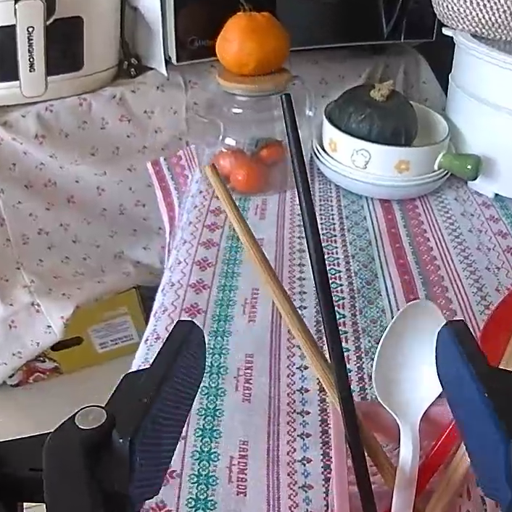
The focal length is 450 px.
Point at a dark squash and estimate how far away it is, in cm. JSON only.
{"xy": [370, 112], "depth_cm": 48.4}
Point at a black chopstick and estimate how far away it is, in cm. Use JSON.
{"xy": [326, 308], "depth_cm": 17.0}
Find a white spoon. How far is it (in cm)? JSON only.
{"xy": [407, 384], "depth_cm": 18.3}
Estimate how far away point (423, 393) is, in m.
0.182
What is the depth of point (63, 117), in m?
0.514
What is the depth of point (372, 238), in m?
0.457
